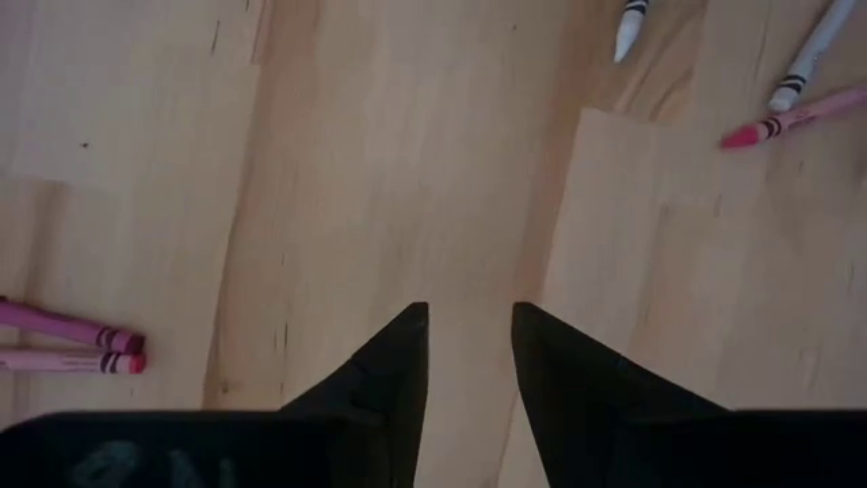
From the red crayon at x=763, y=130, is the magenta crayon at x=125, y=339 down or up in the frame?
down
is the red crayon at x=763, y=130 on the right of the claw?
yes
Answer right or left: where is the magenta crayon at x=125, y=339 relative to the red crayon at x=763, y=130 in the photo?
left
